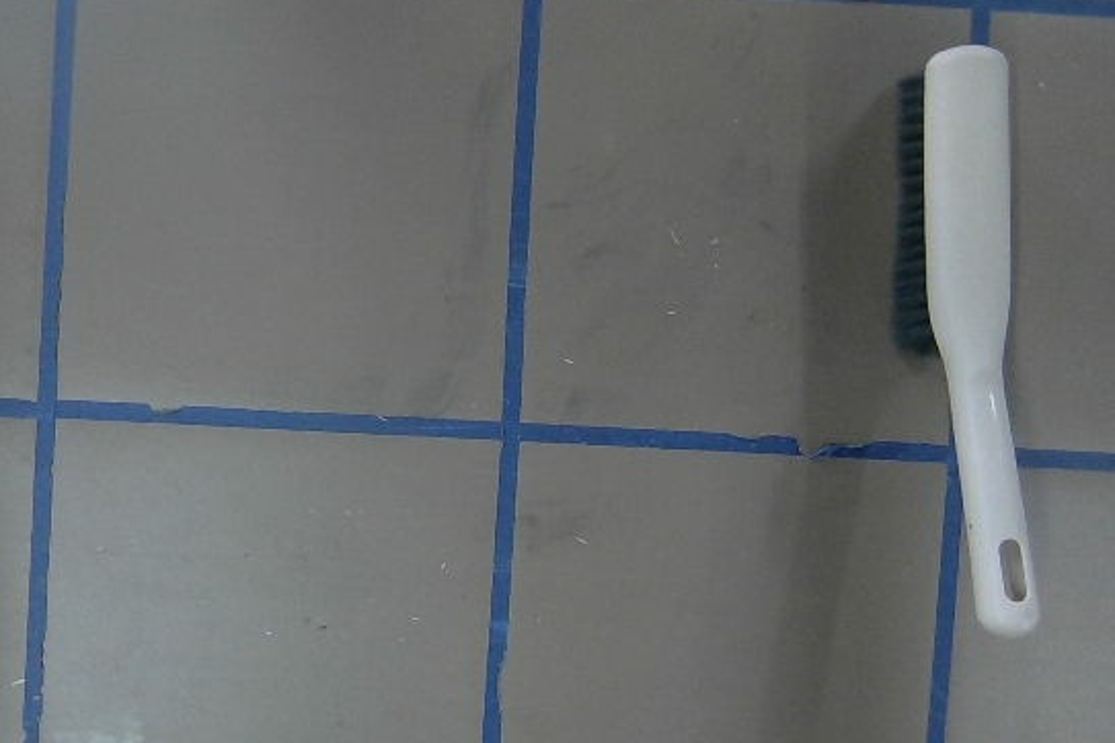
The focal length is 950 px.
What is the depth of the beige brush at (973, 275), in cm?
44.2
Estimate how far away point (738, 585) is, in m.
0.51
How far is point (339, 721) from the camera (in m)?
0.51
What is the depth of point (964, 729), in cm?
51.0
